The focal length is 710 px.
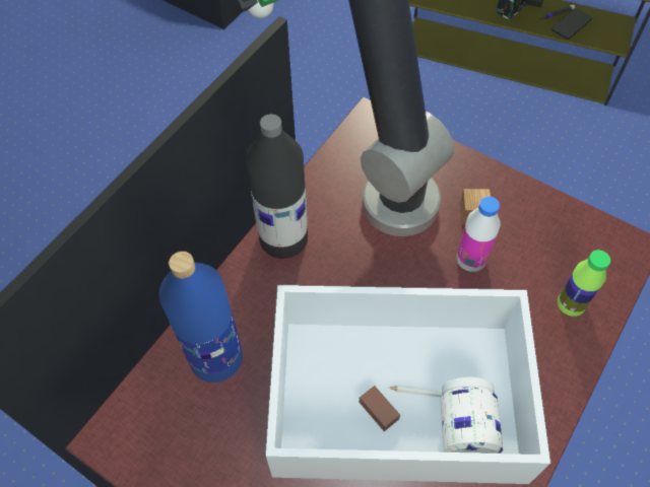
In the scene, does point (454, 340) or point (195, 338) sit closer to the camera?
point (195, 338)

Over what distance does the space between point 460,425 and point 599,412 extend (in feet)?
3.762

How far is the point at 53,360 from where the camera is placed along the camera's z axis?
50.74 inches

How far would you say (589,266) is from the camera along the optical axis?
42.43 inches

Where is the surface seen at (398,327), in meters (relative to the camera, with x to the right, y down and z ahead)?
(0.123, 0.139, 1.175)

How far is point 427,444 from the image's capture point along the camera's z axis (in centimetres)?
107.3

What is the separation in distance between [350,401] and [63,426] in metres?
0.671

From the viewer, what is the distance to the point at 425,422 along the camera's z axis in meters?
1.091

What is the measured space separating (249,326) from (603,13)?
76.79 inches

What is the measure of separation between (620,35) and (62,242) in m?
2.051

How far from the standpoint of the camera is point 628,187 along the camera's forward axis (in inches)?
93.40

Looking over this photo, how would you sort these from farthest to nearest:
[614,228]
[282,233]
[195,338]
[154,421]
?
[614,228], [282,233], [154,421], [195,338]

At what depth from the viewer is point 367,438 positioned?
1.079m

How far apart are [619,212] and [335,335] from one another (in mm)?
1512

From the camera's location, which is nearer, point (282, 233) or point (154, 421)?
point (154, 421)

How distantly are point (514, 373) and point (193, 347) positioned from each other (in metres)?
0.494

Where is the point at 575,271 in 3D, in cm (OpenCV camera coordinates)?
(39.4, 4.4, 111.2)

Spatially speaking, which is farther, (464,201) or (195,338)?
(464,201)

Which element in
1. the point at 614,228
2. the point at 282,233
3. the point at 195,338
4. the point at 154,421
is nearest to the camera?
the point at 195,338

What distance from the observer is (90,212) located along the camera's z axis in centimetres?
118.2

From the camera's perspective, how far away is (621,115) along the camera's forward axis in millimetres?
2539

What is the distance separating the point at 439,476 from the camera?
1.020 m

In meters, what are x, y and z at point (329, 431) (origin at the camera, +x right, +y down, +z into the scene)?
(0.007, 0.289, 1.085)
